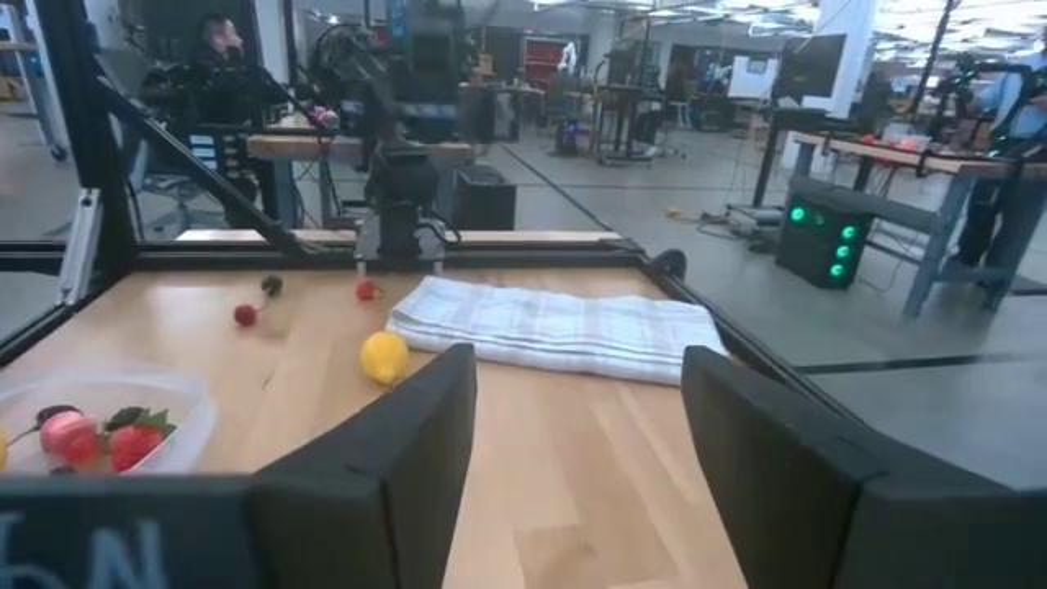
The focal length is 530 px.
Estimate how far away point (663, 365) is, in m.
0.516
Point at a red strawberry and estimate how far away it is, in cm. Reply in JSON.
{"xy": [139, 436], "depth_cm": 34.3}
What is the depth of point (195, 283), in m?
0.661
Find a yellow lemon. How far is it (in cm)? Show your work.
Pixel: (383, 350)
Opposite edges: (373, 379), (396, 334)
Size in pixels = √((396 − 373)² + (379 − 334)²) = 51 px
Physical size ≈ 4.5 cm
Distance from the camera = focal length × physical size ÷ size in pixels = 530 × 4.5 ÷ 51 = 46.8 cm
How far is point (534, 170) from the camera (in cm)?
461.4
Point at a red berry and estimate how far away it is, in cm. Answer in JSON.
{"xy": [246, 313], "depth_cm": 56.6}
